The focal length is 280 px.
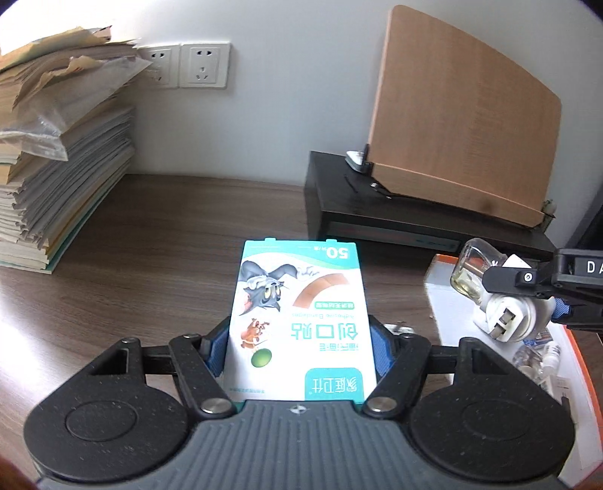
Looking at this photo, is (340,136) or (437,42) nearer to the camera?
(437,42)

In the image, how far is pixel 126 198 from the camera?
397mm

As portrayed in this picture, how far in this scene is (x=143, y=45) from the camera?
0.32 meters

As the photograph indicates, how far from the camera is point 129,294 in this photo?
265 millimetres

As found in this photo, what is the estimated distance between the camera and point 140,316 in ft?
0.82

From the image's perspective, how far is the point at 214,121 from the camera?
1.409 ft

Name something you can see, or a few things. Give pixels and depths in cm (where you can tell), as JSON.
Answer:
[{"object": "small glass bottle", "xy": [471, 269]}, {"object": "brown wooden desk", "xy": [170, 241], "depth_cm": 34.0}, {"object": "tilted wooden board", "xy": [460, 121], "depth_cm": 32.1}, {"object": "black riser", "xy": [377, 211], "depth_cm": 32.7}]

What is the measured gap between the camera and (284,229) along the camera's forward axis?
39.7 centimetres

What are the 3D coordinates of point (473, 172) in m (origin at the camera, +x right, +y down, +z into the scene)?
(0.265, -0.129, 0.357)

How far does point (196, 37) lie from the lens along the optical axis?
0.33m

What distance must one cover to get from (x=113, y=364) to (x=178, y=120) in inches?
18.51

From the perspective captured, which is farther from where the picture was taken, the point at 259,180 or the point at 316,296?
the point at 259,180

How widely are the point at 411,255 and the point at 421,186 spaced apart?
0.11 meters

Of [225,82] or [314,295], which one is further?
[225,82]

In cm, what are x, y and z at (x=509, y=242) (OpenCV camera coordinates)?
(32.4, -2.2, 34.6)

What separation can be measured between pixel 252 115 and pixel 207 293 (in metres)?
0.31

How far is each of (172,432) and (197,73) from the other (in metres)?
0.49

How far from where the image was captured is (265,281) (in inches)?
5.68
